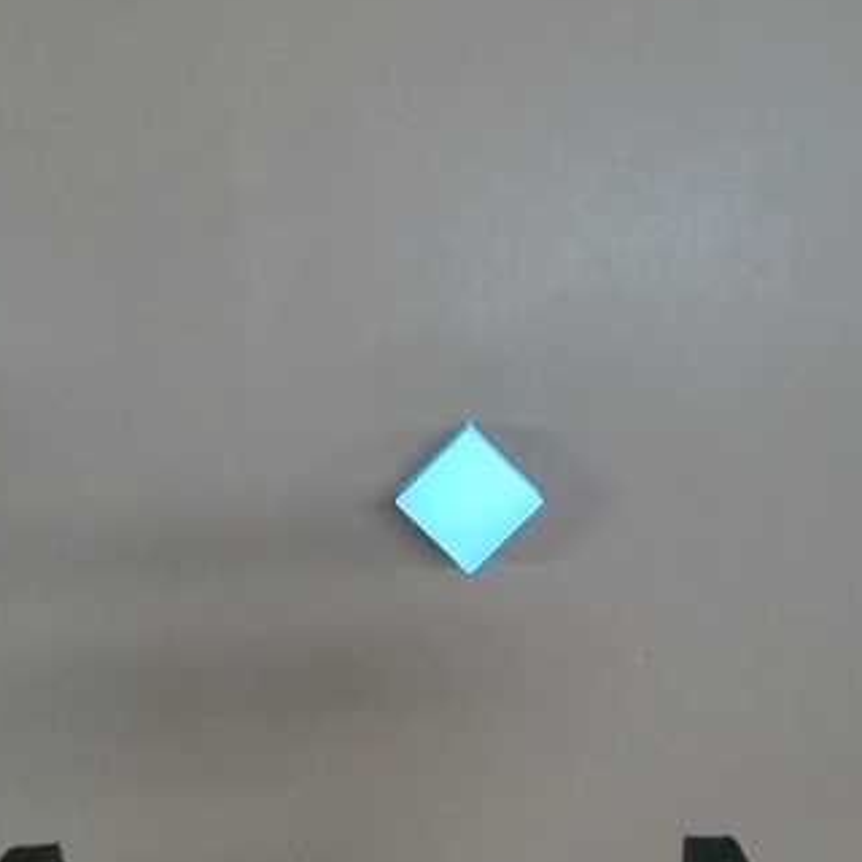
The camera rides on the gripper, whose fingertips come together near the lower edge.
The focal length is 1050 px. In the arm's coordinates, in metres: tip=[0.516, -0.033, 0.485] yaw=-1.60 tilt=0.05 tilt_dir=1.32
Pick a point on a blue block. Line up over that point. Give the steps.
Blue block: at (467, 499)
Where the gripper would land: (460, 504)
Offset right in the picture ≈ 0.004 m
Offset up in the picture ≈ 0.003 m
Picture right, in the arm's axes = (cos(yaw), sin(yaw)) = (cos(-1.60), sin(-1.60)) = (-0.029, -1.000)
Picture up, in the arm's axes = (-sin(yaw), cos(yaw)) = (1.000, -0.029)
Move = offset right × picture right + offset up × picture up = 0.004 × (-0.029, -1.000) + 0.003 × (1.000, -0.029) = (0.003, -0.004) m
New position = tip + move = (0.516, -0.033) + (0.003, -0.004) = (0.519, -0.037) m
Length of the move = √(0.003² + (-0.004)²) = 0.005 m
Lined up to begin with (within 0.02 m)? 0.005 < 0.02, so yes
